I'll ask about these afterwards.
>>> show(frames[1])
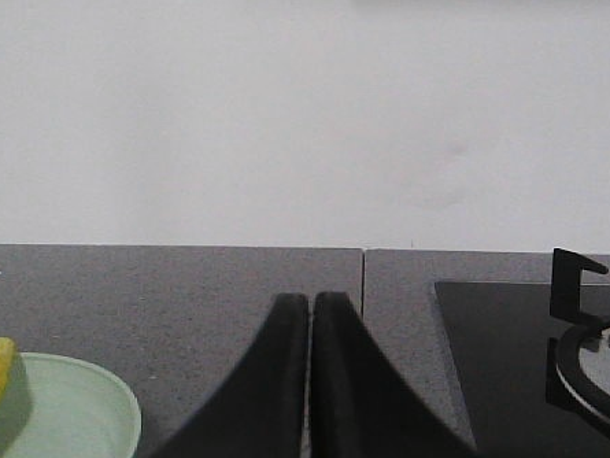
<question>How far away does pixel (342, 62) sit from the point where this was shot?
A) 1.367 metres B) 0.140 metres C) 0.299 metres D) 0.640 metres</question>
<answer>D) 0.640 metres</answer>
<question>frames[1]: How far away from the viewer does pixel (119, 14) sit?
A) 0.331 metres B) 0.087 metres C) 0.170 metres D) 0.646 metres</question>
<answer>D) 0.646 metres</answer>
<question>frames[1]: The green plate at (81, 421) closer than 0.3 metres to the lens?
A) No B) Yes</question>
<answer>A) No</answer>
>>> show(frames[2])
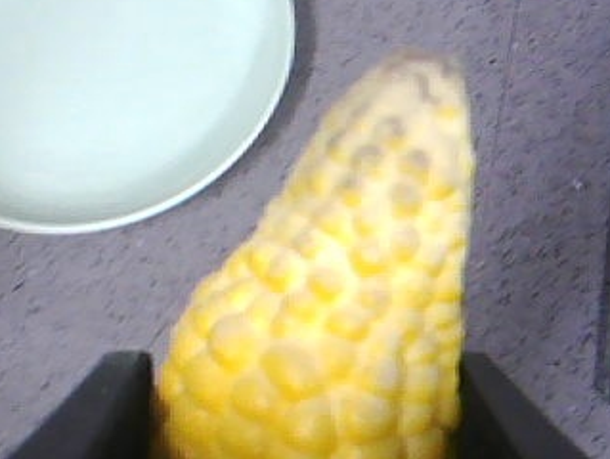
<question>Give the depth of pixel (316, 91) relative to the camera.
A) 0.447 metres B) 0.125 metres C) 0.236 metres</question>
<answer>A) 0.447 metres</answer>
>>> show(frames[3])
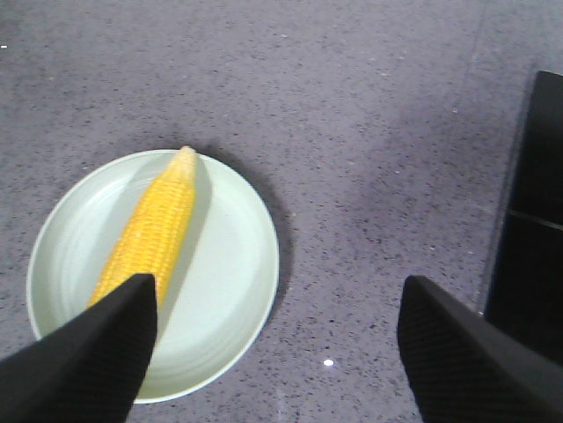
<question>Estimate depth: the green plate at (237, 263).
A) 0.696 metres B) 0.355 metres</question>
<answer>B) 0.355 metres</answer>
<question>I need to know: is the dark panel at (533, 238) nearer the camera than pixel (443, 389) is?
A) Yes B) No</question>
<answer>B) No</answer>
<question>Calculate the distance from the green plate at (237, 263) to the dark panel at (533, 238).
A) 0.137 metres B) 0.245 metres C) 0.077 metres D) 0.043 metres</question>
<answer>B) 0.245 metres</answer>
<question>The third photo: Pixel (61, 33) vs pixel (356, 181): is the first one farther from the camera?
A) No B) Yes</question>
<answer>B) Yes</answer>
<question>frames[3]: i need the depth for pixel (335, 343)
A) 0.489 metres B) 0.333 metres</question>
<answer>B) 0.333 metres</answer>
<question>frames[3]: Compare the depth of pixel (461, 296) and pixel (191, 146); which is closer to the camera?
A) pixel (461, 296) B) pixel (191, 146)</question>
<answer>A) pixel (461, 296)</answer>
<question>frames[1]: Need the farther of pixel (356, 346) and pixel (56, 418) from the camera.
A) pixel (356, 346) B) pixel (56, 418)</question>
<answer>B) pixel (56, 418)</answer>
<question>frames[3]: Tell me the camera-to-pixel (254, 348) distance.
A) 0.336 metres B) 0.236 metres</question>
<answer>A) 0.336 metres</answer>
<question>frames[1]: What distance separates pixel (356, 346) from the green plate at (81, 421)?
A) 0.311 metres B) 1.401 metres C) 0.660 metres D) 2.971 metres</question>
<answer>A) 0.311 metres</answer>
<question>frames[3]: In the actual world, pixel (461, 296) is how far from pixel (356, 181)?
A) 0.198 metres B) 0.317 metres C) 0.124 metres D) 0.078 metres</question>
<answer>C) 0.124 metres</answer>
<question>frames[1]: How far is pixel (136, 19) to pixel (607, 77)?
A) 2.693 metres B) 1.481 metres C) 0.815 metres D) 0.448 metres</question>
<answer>D) 0.448 metres</answer>
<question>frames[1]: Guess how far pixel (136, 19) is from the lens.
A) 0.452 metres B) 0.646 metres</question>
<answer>B) 0.646 metres</answer>
